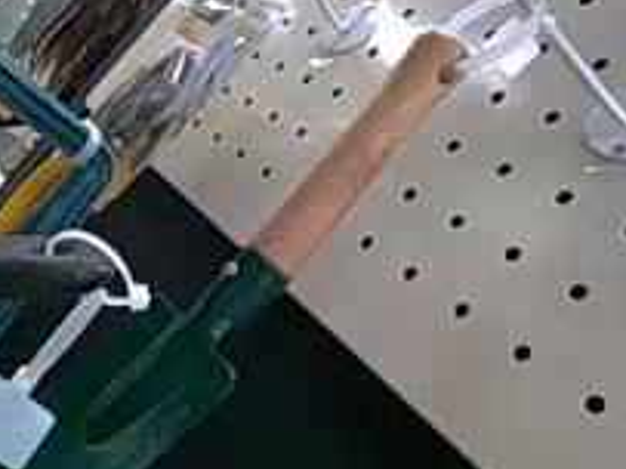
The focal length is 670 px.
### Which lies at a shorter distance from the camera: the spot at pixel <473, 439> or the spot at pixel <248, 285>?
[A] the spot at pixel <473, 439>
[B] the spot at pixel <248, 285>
B

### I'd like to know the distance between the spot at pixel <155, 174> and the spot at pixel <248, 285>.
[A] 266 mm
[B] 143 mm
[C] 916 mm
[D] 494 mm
A

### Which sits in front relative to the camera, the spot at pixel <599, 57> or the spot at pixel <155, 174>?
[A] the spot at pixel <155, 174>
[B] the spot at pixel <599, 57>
B

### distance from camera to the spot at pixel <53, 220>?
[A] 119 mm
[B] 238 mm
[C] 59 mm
B

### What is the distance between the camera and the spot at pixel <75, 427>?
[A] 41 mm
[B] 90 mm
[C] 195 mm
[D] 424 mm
C

